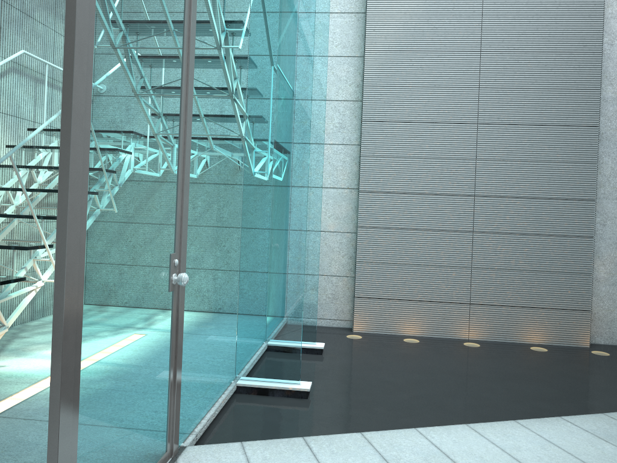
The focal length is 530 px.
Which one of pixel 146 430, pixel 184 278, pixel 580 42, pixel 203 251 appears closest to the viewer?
pixel 146 430

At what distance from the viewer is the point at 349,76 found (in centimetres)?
490

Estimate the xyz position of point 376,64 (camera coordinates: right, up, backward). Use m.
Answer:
(0.60, 1.31, -4.69)

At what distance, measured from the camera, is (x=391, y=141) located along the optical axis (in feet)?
15.4

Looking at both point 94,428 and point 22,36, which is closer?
point 94,428

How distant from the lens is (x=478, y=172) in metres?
4.59

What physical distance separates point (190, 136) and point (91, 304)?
90cm

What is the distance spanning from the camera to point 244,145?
308 cm

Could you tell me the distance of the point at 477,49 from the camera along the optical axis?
4.61 m

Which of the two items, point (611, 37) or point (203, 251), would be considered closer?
point (203, 251)

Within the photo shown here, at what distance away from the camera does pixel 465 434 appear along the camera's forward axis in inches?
95.8

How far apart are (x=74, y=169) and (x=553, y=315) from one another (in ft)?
14.0

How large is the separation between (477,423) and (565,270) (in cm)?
242

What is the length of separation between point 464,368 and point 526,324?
1.15 metres

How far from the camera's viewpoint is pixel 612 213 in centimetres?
465

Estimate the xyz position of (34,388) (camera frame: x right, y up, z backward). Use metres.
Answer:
(-1.44, -0.92, -2.80)

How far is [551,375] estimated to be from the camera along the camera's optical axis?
3628 mm

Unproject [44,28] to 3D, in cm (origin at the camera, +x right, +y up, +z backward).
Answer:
(-216, 151, -437)

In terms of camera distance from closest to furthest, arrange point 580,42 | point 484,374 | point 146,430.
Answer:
1. point 146,430
2. point 484,374
3. point 580,42

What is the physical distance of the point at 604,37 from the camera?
4665 mm

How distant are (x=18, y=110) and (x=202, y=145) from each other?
2.57 meters

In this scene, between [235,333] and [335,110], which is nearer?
[235,333]

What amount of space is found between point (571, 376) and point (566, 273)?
1.13 metres
